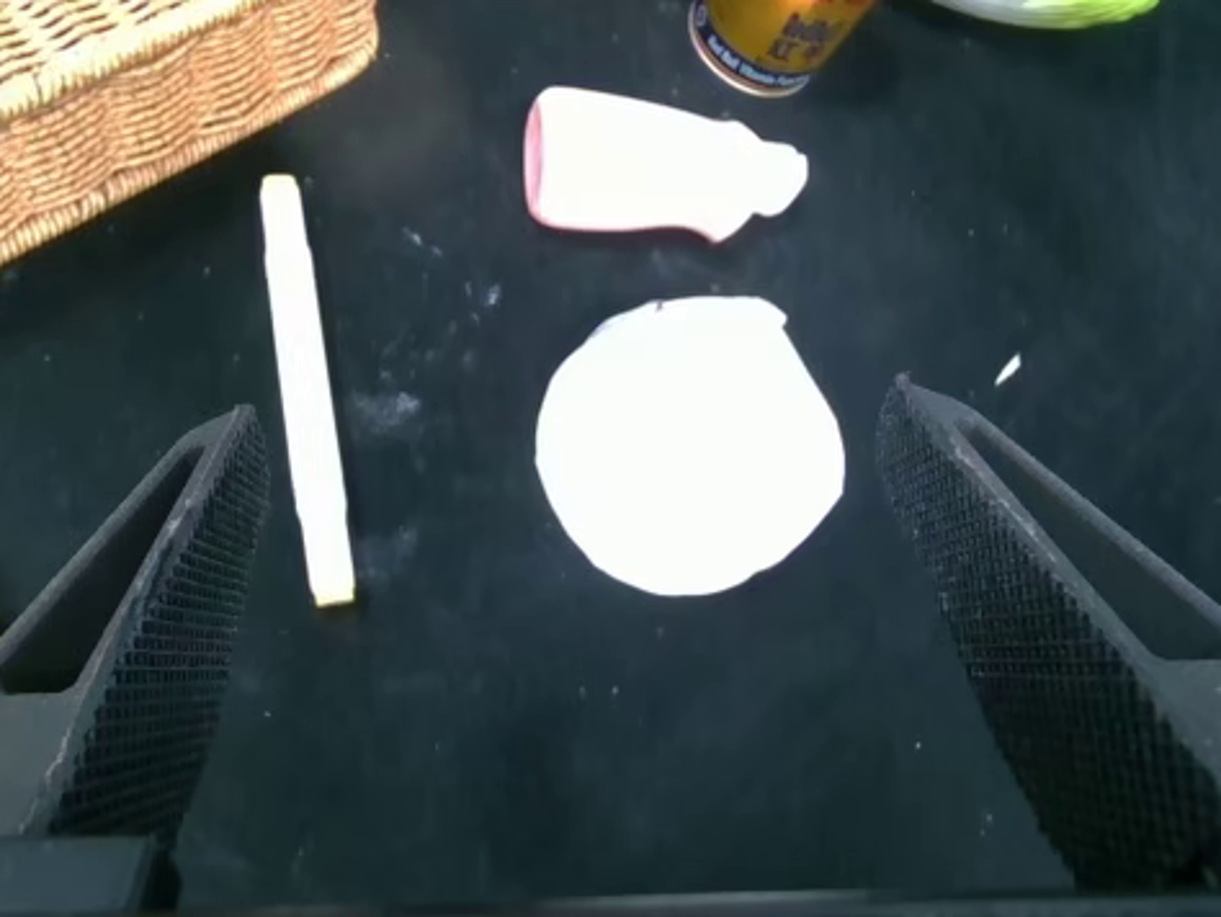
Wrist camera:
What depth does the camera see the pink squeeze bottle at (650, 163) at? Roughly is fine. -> Roughly 32 cm from the viewpoint.
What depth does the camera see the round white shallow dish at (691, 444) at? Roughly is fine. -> Roughly 28 cm from the viewpoint.
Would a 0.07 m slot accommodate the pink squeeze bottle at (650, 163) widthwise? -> Yes
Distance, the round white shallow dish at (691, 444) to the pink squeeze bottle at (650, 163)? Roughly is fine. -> That's roughly 11 cm.
